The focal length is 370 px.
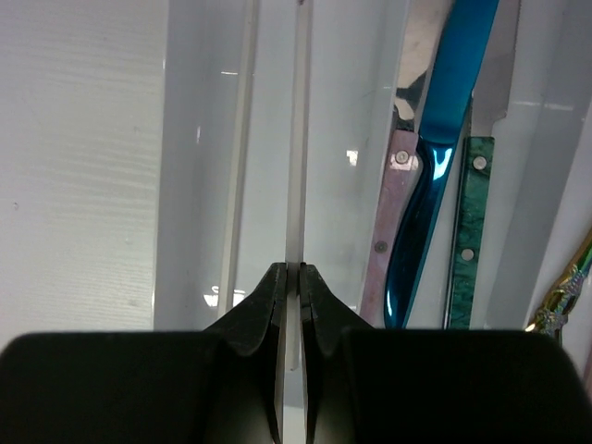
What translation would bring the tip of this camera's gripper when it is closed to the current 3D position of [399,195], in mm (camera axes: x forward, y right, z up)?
(28, 52, 33)

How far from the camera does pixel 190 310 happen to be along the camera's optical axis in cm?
21.0

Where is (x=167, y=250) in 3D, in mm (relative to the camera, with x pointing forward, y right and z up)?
(202, -69, -16)

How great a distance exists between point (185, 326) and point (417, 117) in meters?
0.169

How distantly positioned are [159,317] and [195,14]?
0.535 ft

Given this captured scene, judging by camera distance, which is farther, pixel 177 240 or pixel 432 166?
pixel 177 240

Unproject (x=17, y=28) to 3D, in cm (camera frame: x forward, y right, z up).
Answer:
(17.6, -13.4, 9.4)

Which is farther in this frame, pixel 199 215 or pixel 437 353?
pixel 199 215

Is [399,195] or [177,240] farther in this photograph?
[177,240]

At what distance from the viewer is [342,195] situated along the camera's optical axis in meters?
0.188

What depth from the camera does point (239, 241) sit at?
198mm

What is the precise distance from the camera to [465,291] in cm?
18.7

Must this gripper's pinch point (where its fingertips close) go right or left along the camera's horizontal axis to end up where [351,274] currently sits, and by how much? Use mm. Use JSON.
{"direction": "right", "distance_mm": 32}

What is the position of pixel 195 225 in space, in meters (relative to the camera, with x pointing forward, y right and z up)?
(0.196, -0.052, -0.003)

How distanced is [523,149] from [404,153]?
2.32 inches

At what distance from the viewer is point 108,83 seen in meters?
0.181

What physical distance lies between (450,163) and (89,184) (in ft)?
0.612

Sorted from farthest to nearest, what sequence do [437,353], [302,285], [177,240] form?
[177,240] > [302,285] > [437,353]

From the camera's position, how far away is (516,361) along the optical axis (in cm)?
3.2

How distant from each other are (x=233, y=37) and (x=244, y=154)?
0.055 m

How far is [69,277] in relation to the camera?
21.1 centimetres

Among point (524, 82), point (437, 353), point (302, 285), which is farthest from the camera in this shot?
point (524, 82)

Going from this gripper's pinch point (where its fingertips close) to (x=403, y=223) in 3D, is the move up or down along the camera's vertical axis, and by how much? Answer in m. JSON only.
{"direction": "up", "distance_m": 0.019}

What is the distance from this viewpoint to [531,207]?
0.181 m

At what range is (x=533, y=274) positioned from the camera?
19.0 centimetres

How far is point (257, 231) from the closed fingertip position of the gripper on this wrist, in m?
0.052
